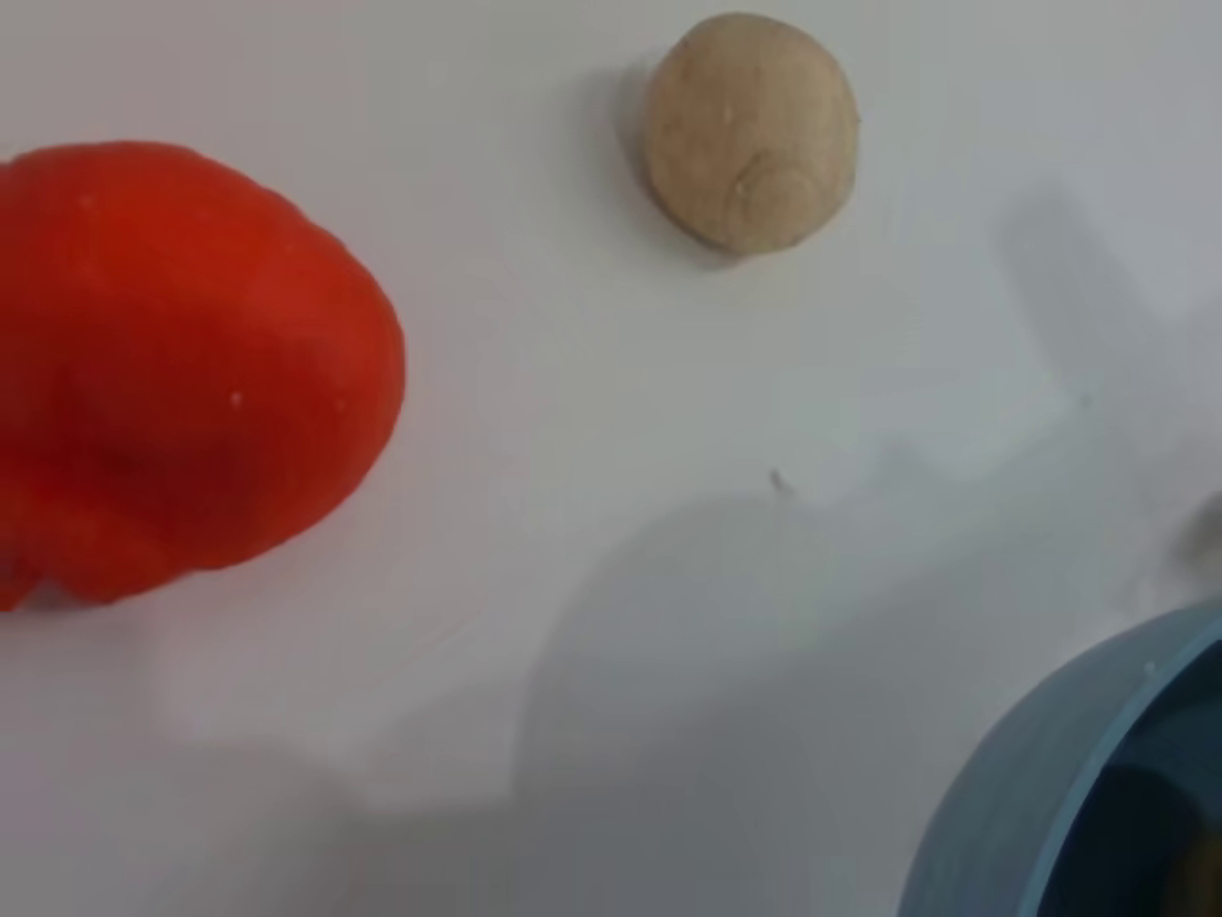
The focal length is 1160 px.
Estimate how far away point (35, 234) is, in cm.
18.9
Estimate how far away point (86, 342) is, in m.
0.190
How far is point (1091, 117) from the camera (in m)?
0.418
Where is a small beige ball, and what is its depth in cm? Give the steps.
Position in the image: (753, 119)
Edges: (644, 133), (856, 133)
Span in pixels = 856 − 644 = 212 px
Real span ≈ 5.5 cm
Distance = focal length × real span ÷ span in pixels = 1160 × 5.5 ÷ 212 = 30.1 cm
